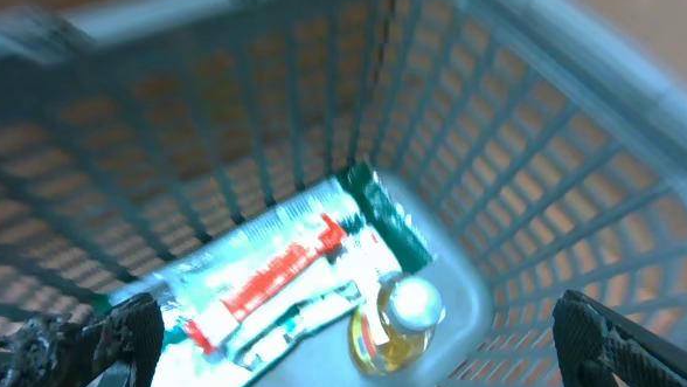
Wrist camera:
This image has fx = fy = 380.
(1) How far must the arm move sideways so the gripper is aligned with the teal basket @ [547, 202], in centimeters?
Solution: 14.2 cm to the right.
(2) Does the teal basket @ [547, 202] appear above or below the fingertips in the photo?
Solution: Above.
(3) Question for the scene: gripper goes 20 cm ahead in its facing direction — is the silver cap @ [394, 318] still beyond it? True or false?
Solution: False.
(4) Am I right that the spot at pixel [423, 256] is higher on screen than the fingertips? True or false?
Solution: True.
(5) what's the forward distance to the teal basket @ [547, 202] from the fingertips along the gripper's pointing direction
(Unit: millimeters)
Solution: 180 mm.
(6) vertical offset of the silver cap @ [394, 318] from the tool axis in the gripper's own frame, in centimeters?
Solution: 9.6 cm down.
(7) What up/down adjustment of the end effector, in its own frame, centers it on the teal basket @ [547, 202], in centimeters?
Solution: 7.0 cm down.
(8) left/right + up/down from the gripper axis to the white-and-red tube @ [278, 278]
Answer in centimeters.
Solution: 7.0 cm to the left / 14.7 cm down.
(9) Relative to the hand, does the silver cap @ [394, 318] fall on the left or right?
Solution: Right.
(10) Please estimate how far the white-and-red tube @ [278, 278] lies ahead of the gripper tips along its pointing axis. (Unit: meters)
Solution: 0.183 m.
